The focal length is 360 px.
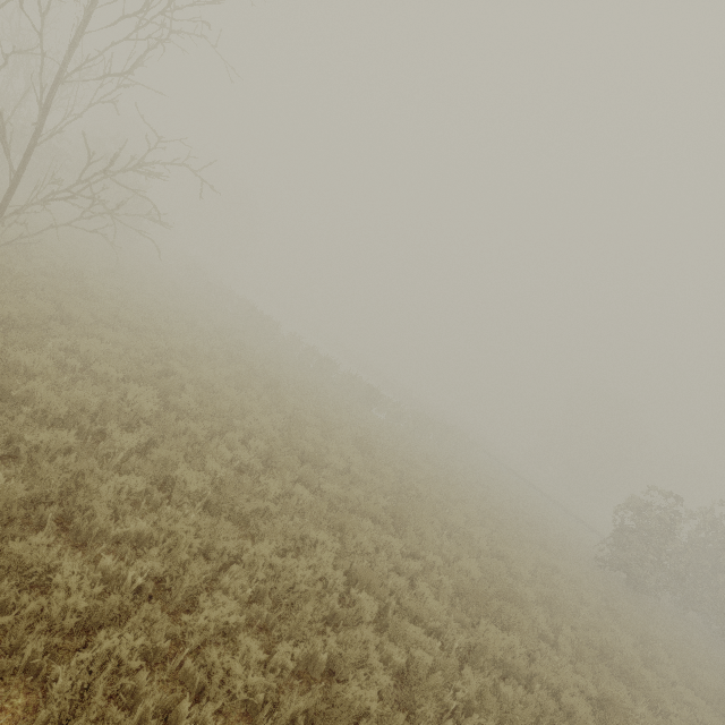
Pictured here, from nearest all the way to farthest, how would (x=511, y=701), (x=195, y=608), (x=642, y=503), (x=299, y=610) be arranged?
(x=195, y=608) < (x=299, y=610) < (x=511, y=701) < (x=642, y=503)

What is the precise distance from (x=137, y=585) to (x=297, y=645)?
7.92 feet

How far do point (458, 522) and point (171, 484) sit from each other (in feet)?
31.6

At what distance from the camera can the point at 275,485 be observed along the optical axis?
7492 mm

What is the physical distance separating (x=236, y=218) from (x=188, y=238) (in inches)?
323

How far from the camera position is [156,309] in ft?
53.1

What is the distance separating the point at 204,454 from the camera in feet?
23.7

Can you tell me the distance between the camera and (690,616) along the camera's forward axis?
71.6 ft

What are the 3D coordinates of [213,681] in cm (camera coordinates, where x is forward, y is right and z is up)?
(363, -149, -319)

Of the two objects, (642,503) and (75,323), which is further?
(642,503)

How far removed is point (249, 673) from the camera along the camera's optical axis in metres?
3.77

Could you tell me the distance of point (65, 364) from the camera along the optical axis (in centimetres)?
797

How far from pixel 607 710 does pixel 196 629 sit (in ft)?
27.5

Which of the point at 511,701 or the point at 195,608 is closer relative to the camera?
the point at 195,608

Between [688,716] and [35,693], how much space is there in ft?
47.8

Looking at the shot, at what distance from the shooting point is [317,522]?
7.63 m

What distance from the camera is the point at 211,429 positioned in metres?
8.57

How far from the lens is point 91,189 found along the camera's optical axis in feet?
35.4

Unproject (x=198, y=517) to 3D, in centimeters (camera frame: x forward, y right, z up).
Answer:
(557, -251, -237)

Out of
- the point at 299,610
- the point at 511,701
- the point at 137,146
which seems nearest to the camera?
the point at 299,610

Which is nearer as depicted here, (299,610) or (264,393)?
(299,610)

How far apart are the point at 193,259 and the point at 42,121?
108 ft
